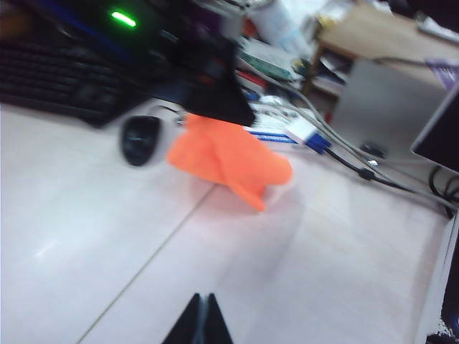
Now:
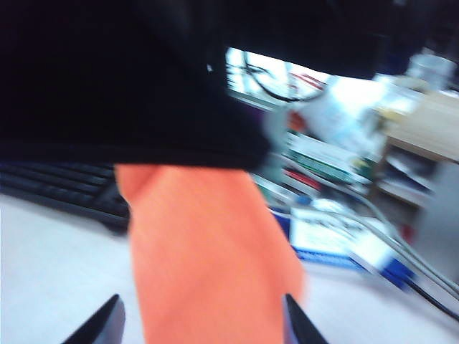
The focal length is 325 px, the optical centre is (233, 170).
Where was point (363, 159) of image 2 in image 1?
[302, 61]
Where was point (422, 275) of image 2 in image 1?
[334, 143]
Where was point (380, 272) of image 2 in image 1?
[305, 143]
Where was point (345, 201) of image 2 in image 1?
[286, 97]
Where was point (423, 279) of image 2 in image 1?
[334, 146]
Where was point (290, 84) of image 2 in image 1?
out of view
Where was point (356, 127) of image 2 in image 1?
[298, 33]
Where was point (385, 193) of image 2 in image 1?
[316, 89]
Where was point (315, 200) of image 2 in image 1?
[262, 96]
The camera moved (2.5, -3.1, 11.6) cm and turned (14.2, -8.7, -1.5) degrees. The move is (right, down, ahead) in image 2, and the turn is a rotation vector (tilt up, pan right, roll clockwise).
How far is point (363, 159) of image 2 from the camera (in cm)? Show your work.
Match in image 1: (302, 61)
Lens distortion: small
Without the rotation = (302, 61) rotated by (-14.2, 8.7, 1.5) degrees = (353, 145)
Disparity in y = 145 - 159 = -14 px
Pixels from centre = 145 - 170 = -25 px
Depth = (focal length * move down - pixels from centre * move ahead) / disparity = (325 * (-3.1) - (-25) * 11.6) / (-14) = (-1007.5 - (-290)) / (-14) = -717.5 / (-14) = 51.2 cm
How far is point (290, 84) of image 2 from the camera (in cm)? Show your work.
Match in image 1: out of view, so can't triangulate
Estimated depth ≈ 59.3 cm
